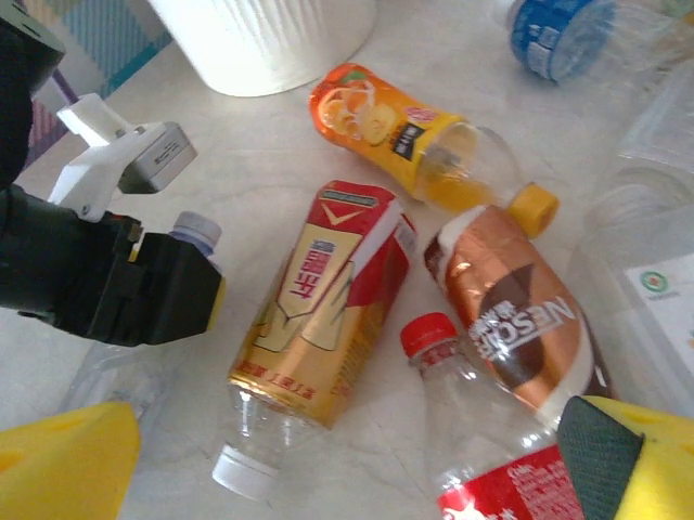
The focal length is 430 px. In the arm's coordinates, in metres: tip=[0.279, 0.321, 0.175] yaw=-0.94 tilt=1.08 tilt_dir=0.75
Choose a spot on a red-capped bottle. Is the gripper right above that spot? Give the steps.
Red-capped bottle: pixel (495, 465)
Going straight down, the gripper lands at: (417, 498)
Error right in the image ≈ 0.037 m
Error up in the image ≈ 0.005 m
Image right, in the arm's axes = (cos(yaw), sin(yaw)) = (cos(-0.94), sin(-0.94)) = (0.590, -0.808)
Image up, in the arm's axes = (-sin(yaw), cos(yaw)) = (0.808, 0.590)
Move = error right * image right + error up * image up = 0.037 * (0.590, -0.808) + 0.005 * (0.808, 0.590) = (0.026, -0.027) m
New position = tip + move = (0.279, 0.321) + (0.026, -0.027) = (0.305, 0.294) m
Distance to move = sqrt(0.026^2 + (-0.027)^2) = 0.037 m
Lined up (within 0.02 m)? 0.037 >= 0.02, so no
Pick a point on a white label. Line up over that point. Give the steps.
White label: pixel (664, 284)
Going straight down, the gripper lands at: (417, 498)
Error right in the image ≈ 0.129 m
Error up in the image ≈ 0.079 m
Image right, in the arm's axes = (cos(yaw), sin(yaw)) = (cos(-0.94), sin(-0.94)) = (0.590, -0.808)
Image up, in the arm's axes = (-sin(yaw), cos(yaw)) = (0.808, 0.590)
Move = error right * image right + error up * image up = 0.129 * (0.590, -0.808) + 0.079 * (0.808, 0.590) = (0.140, -0.058) m
New position = tip + move = (0.279, 0.321) + (0.140, -0.058) = (0.419, 0.263) m
Distance to move = sqrt(0.140^2 + (-0.058)^2) = 0.152 m
Lined up before moving (within 0.02 m)? 0.152 >= 0.02, so no
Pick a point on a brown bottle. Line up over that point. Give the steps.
Brown bottle: pixel (526, 325)
Going straight down, the gripper lands at: (417, 498)
Error right in the image ≈ 0.063 m
Error up in the image ≈ 0.064 m
Image right, in the arm's axes = (cos(yaw), sin(yaw)) = (cos(-0.94), sin(-0.94)) = (0.590, -0.808)
Image up, in the arm's axes = (-sin(yaw), cos(yaw)) = (0.808, 0.590)
Move = error right * image right + error up * image up = 0.063 * (0.590, -0.808) + 0.064 * (0.808, 0.590) = (0.089, -0.013) m
New position = tip + move = (0.279, 0.321) + (0.089, -0.013) = (0.368, 0.308) m
Distance to move = sqrt(0.089^2 + (-0.013)^2) = 0.090 m
Lined up before moving (within 0.02 m)? 0.090 >= 0.02, so no
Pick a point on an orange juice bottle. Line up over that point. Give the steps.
Orange juice bottle: pixel (453, 165)
Going straight down, the gripper lands at: (417, 498)
Error right in the image ≈ 0.047 m
Error up in the image ≈ 0.179 m
Image right, in the arm's axes = (cos(yaw), sin(yaw)) = (cos(-0.94), sin(-0.94)) = (0.590, -0.808)
Image up, in the arm's axes = (-sin(yaw), cos(yaw)) = (0.808, 0.590)
Move = error right * image right + error up * image up = 0.047 * (0.590, -0.808) + 0.179 * (0.808, 0.590) = (0.172, 0.068) m
New position = tip + move = (0.279, 0.321) + (0.172, 0.068) = (0.451, 0.389) m
Distance to move = sqrt(0.172^2 + 0.068^2) = 0.185 m
Lined up before moving (within 0.02 m)? 0.185 >= 0.02, so no
